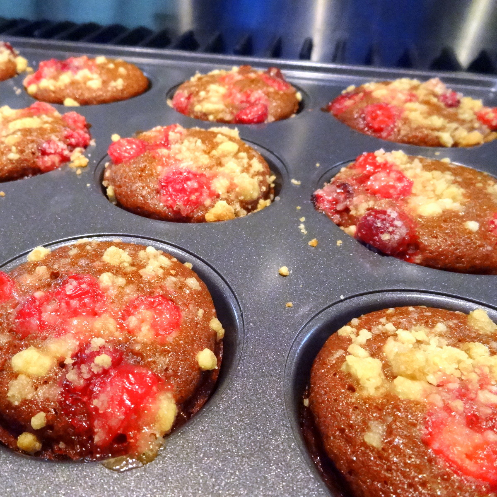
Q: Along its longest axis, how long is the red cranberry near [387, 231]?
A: Maybe 19 mm.
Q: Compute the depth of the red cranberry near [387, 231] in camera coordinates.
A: About 203 mm from the camera.
